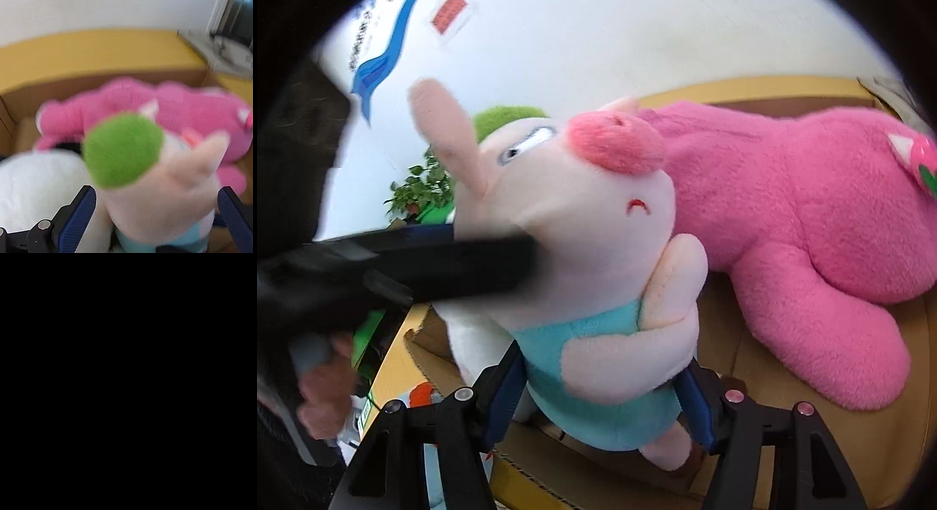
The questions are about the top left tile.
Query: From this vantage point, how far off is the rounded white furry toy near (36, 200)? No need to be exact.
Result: Around 12 cm
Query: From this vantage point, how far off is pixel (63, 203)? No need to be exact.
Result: Around 13 cm
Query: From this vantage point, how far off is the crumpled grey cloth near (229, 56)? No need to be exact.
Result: Around 55 cm
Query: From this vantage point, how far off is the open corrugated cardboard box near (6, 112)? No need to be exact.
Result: Around 29 cm
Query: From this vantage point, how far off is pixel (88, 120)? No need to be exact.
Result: Around 24 cm
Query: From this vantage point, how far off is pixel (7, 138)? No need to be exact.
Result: Around 28 cm
